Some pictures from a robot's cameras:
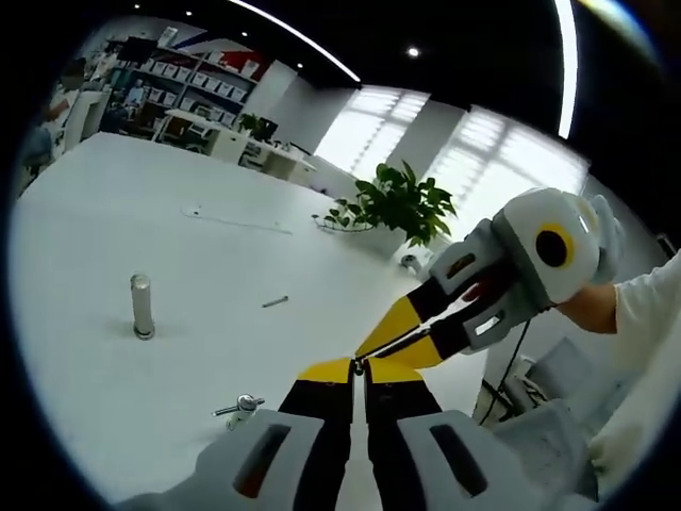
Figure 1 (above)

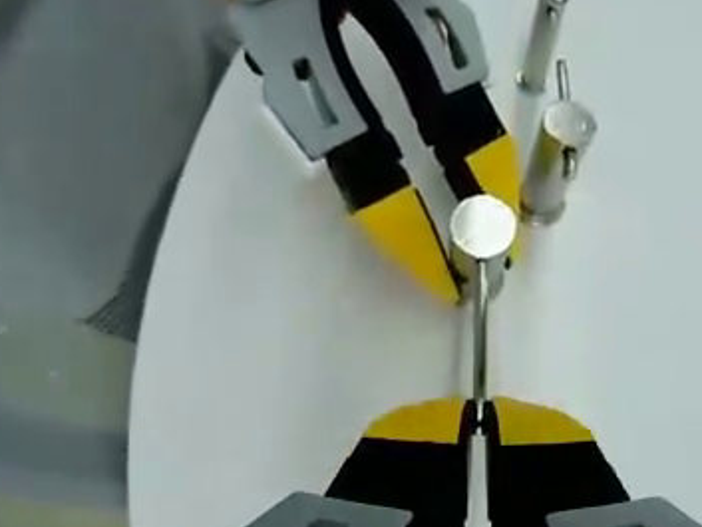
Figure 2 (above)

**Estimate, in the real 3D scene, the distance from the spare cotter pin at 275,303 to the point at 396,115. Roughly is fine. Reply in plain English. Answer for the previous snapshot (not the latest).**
My estimate is 360cm.

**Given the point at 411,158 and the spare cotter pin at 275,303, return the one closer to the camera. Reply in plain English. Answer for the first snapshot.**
the spare cotter pin at 275,303

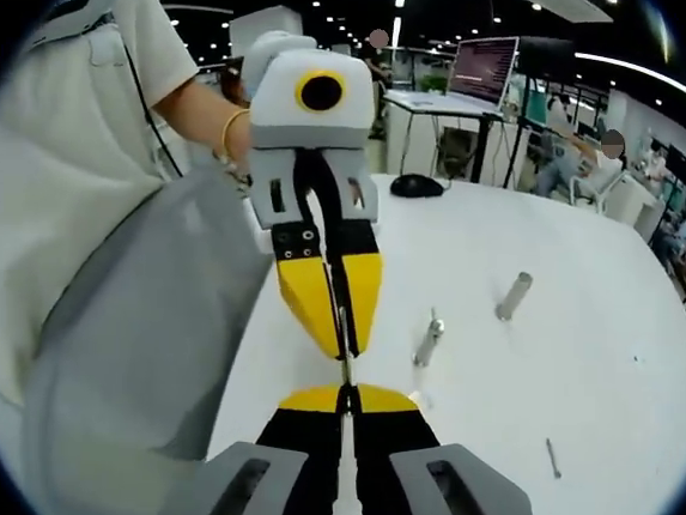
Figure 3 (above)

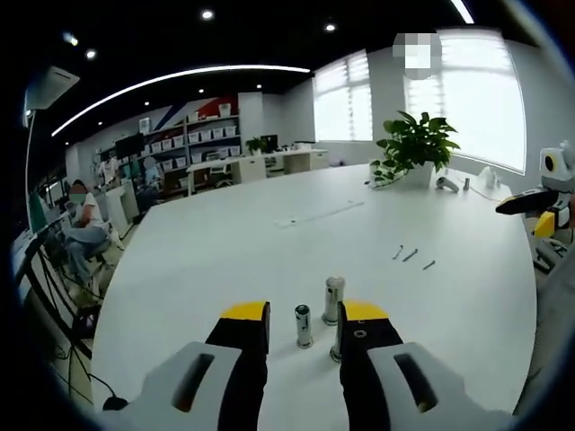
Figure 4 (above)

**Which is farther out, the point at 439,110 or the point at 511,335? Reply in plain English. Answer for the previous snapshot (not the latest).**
The point at 439,110 is the more distant one.

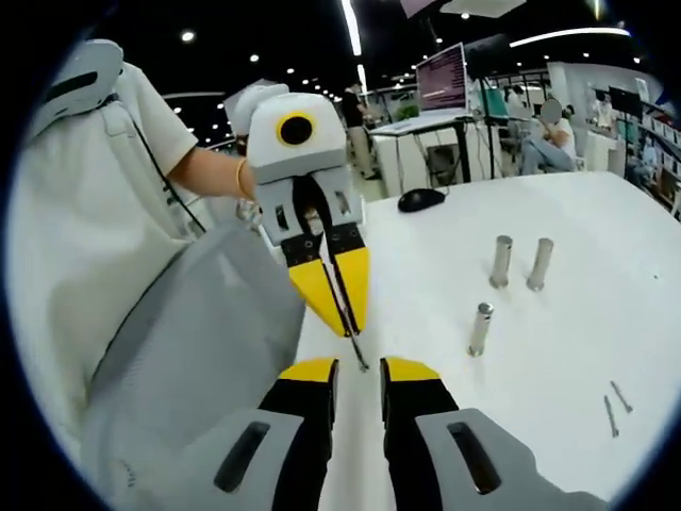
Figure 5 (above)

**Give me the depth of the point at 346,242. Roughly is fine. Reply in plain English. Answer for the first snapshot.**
I'd estimate 76cm.

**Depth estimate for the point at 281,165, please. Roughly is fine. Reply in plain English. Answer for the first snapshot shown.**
I'd estimate 315cm.

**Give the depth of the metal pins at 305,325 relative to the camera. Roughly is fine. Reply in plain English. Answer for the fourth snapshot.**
Somewhere near 16cm.

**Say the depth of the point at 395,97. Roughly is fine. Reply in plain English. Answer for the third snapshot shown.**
About 67cm from the camera.

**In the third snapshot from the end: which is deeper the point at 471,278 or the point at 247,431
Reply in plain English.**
The point at 471,278 is the farther one.

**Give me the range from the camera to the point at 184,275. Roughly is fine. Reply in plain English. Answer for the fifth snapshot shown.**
20cm or so.

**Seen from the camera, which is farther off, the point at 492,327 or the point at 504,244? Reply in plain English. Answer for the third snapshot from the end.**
The point at 504,244, it's more distant.

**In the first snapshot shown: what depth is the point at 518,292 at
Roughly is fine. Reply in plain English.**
Roughly 13cm from the viewpoint.

